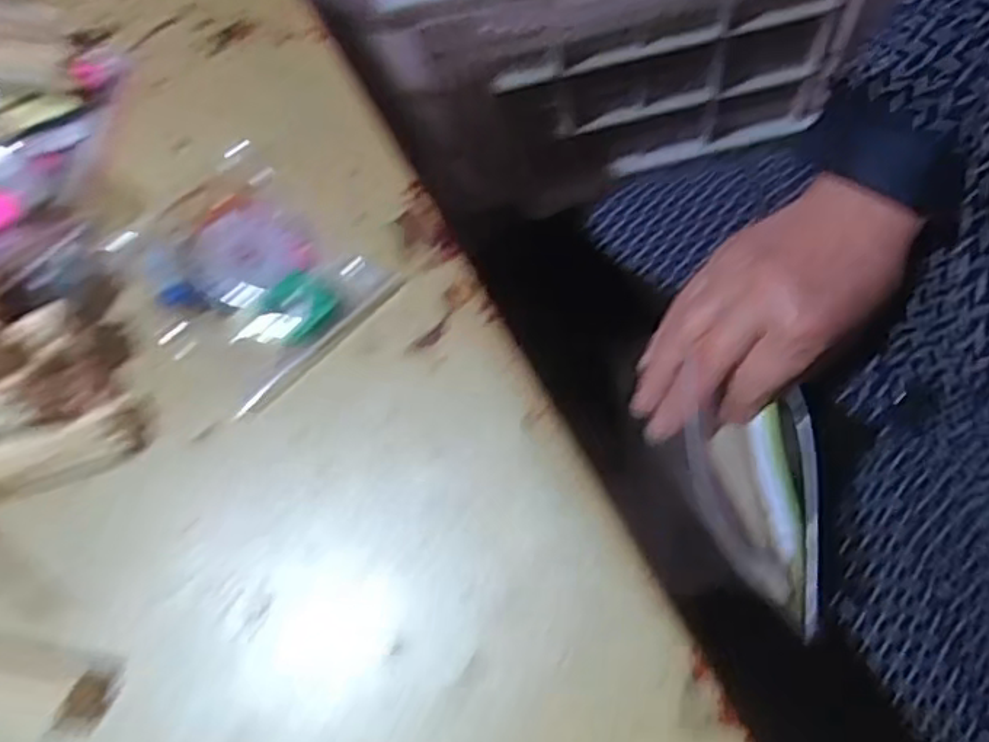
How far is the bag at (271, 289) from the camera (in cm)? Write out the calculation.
Opposite edges: (157, 403), (341, 244)
Real size: about 10.2 cm
Apparent size = sqrt((341 - 157)^2 + (403 - 244)^2) = 243 px
Focal length: about 830 px
Distance = focal length * real size / apparent size = 830 * 10.2 / 243 = 34.8 cm
